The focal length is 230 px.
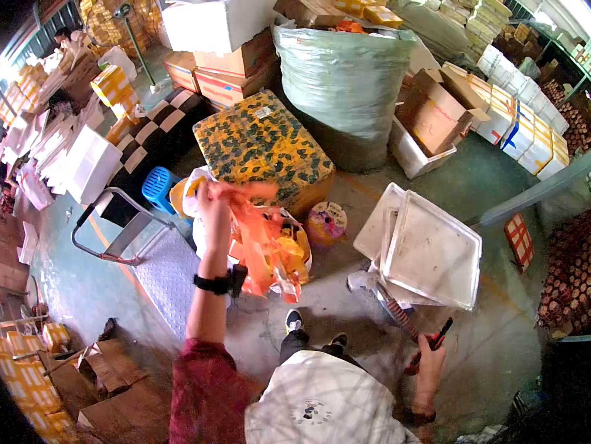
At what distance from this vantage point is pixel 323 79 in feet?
3.202

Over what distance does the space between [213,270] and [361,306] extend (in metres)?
1.155

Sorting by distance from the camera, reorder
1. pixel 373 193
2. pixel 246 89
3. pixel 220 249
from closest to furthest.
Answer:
1. pixel 220 249
2. pixel 246 89
3. pixel 373 193

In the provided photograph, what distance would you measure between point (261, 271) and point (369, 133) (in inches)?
44.43

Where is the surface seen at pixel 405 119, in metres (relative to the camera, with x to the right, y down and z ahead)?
(0.903, -0.851, 1.584)

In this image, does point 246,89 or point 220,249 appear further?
point 246,89

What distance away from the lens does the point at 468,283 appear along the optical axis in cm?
90.9

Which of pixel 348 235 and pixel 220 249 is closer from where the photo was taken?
pixel 220 249

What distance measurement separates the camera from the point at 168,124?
4.539 feet

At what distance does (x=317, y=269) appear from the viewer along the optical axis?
142.7cm

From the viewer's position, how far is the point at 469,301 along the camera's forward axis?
0.864m

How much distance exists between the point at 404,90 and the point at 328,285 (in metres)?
1.638

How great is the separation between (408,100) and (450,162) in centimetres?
75.5

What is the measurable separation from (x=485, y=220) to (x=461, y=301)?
83.1 cm

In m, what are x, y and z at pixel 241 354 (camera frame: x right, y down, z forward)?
(-0.350, 0.831, 1.223)

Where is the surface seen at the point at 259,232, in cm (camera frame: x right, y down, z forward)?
(-8.4, 2.4, 52.6)

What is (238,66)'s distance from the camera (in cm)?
113.0

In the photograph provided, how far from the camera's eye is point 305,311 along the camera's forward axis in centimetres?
145.6

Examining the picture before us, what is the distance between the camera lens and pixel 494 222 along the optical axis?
126.9 centimetres

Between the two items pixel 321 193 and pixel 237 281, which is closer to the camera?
pixel 237 281

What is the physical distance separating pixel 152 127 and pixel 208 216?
144.4cm

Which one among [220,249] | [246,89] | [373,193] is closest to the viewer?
[220,249]

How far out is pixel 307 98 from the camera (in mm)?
1158
